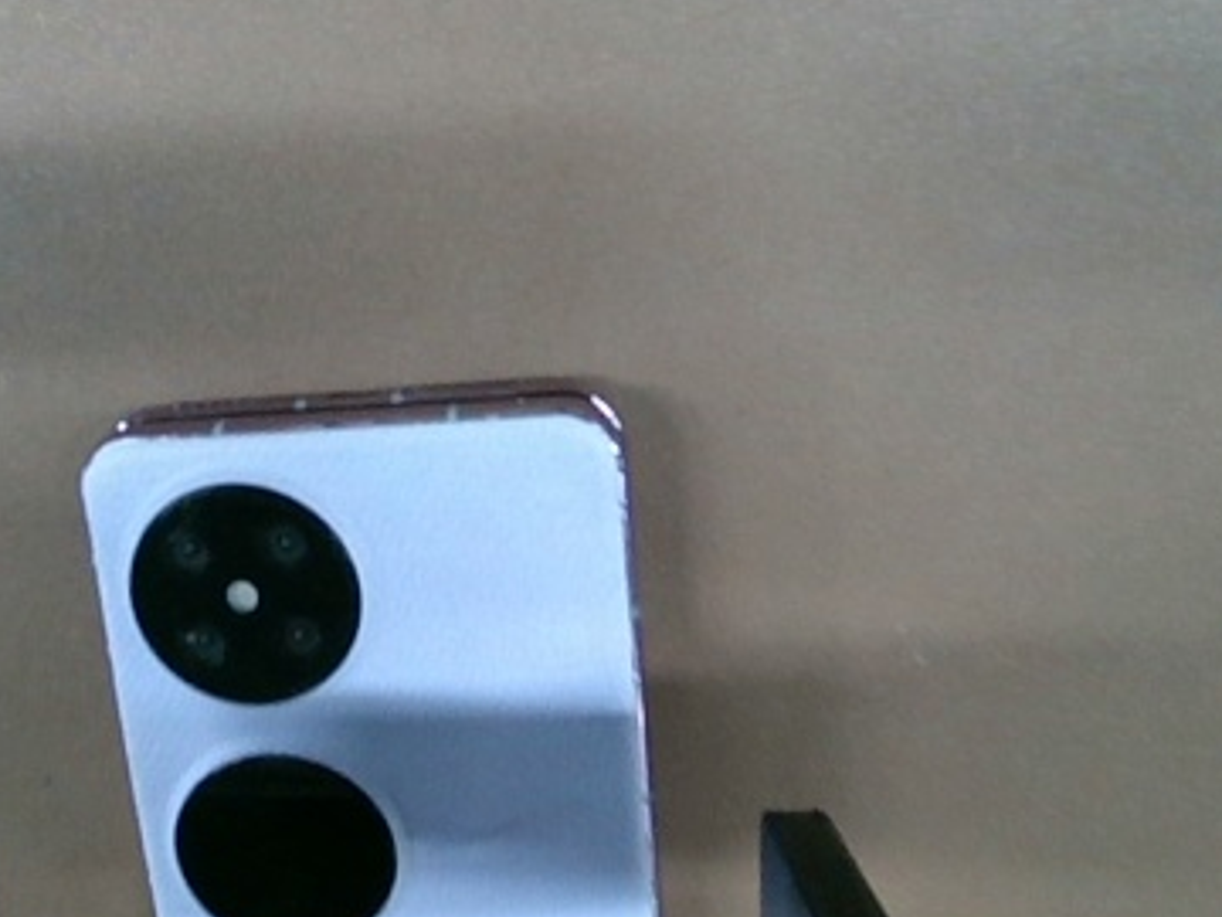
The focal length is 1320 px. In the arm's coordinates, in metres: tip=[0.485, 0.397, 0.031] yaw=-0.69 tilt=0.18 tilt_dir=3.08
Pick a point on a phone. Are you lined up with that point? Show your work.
Phone: pixel (388, 701)
Spot straight below the gripper: (402, 766)
Error right in the image ≈ -0.001 m
Error up in the image ≈ 0.009 m
Image right, in the arm's axes = (cos(yaw), sin(yaw)) = (cos(-0.69), sin(-0.69)) = (0.771, -0.637)
Image up, in the arm's axes = (-sin(yaw), cos(yaw)) = (0.637, 0.771)
Move = error right × image right + error up × image up = -0.001 × (0.771, -0.637) + 0.009 × (0.637, 0.771) = (0.005, 0.008) m
New position = tip + move = (0.485, 0.397) + (0.005, 0.008) = (0.490, 0.405) m
Length of the move = √(0.005² + 0.008²) = 0.009 m
Lined up (within 0.02 m)? 0.009 < 0.02, so yes
